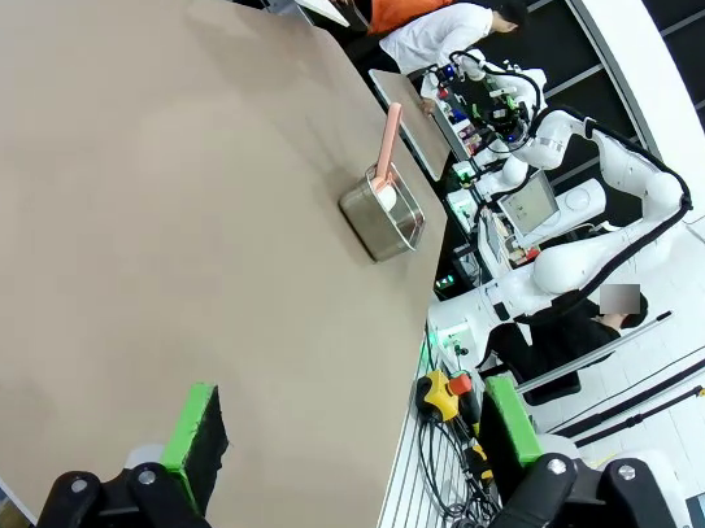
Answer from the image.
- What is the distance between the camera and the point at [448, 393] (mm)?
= 898
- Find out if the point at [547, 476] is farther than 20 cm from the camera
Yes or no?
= No
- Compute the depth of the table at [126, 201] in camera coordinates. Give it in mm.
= 307
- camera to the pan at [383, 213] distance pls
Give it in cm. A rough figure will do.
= 60
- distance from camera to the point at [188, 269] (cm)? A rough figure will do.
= 33
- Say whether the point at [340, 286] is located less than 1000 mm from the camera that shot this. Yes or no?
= Yes
